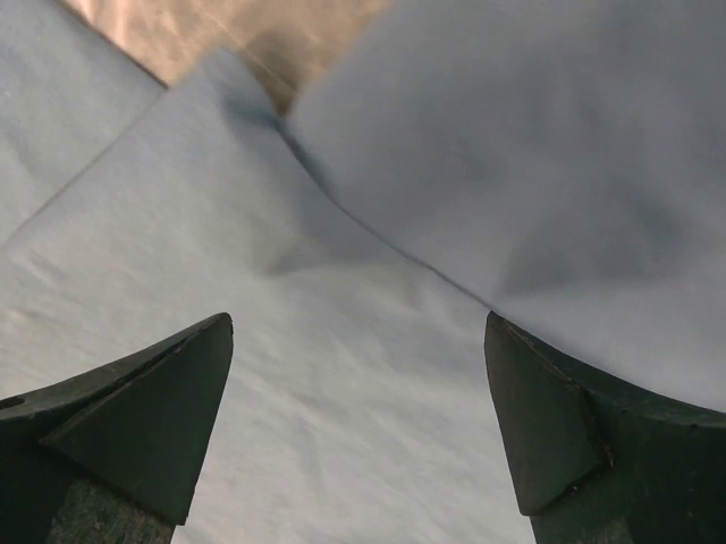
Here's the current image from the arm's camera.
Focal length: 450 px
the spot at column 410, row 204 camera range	152 mm
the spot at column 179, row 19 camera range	138 mm
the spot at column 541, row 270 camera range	155 mm
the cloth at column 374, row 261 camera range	163 mm
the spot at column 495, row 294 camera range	162 mm
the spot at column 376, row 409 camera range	193 mm
